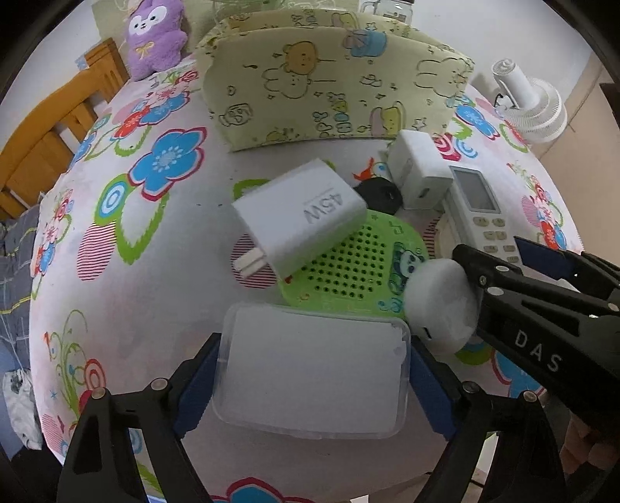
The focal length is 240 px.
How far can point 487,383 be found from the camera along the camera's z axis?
0.380 ft

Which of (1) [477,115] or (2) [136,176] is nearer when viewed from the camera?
(2) [136,176]

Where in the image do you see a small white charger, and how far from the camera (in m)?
(419, 174), 0.128 m

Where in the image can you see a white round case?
[438,305]

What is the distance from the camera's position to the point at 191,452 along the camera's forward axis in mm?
99

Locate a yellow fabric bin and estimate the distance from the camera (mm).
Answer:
(329, 89), 124 mm

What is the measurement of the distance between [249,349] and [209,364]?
0.019 meters

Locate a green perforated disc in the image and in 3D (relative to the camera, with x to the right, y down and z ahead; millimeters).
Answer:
(348, 266), at (20, -2, 133)

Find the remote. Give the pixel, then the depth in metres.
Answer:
(481, 209), 0.127 metres

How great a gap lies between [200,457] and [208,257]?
128 millimetres

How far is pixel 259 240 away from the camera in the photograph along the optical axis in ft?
0.350

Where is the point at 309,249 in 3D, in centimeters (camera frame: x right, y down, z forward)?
(-0.2, -1.0, 11.5)

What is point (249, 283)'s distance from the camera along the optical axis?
13.6cm

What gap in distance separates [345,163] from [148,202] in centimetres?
16.2

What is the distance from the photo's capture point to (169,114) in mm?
201

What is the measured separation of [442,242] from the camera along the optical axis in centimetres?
14.2

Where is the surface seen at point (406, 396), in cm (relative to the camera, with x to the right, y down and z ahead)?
(4.1, 5.5, 8.7)

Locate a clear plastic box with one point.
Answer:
(314, 371)

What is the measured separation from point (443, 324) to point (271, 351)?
0.275ft

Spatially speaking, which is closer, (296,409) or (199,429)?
(296,409)

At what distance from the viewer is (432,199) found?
147 mm

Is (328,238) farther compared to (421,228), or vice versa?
(421,228)

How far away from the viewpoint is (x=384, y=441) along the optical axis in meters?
0.107
